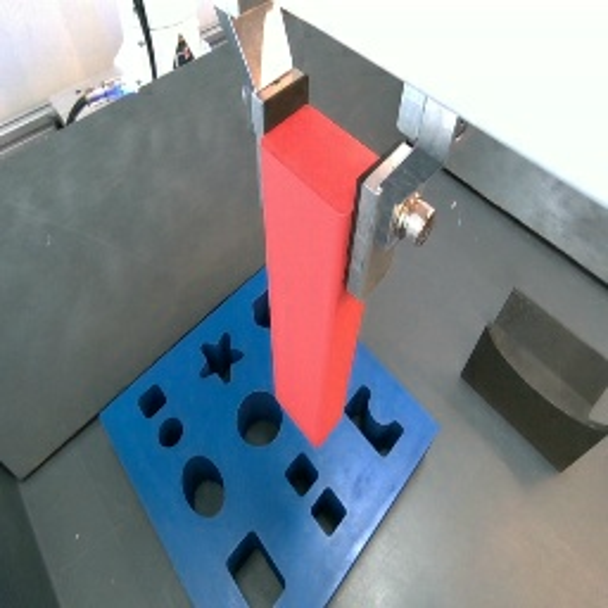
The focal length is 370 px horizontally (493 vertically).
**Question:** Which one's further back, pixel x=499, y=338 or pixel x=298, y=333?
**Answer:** Pixel x=499, y=338

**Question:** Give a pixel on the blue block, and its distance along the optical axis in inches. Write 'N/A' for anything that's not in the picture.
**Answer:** x=359, y=488, 12.6 inches

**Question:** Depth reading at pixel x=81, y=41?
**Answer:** 29.9 inches

